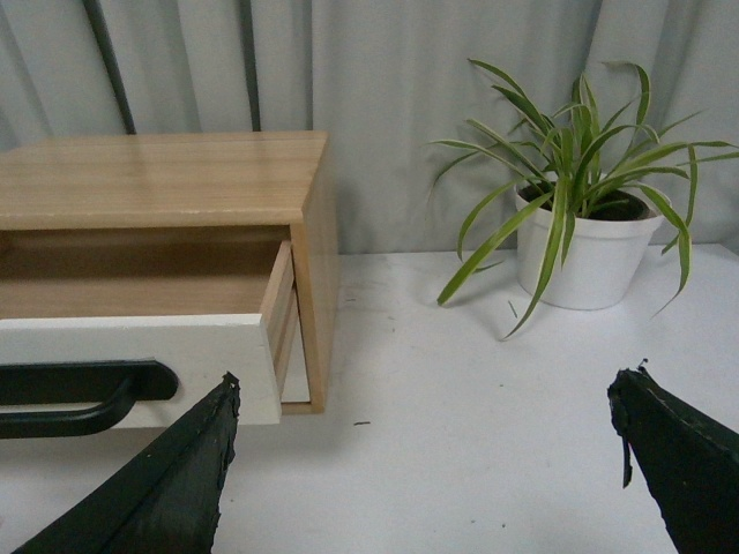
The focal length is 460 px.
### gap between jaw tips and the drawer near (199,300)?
12.3 inches in a straight line.

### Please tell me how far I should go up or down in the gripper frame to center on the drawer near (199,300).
It's 5.2 inches down.

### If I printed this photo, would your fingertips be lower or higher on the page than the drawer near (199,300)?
In the photo, the fingertips appear lower than the drawer near (199,300).

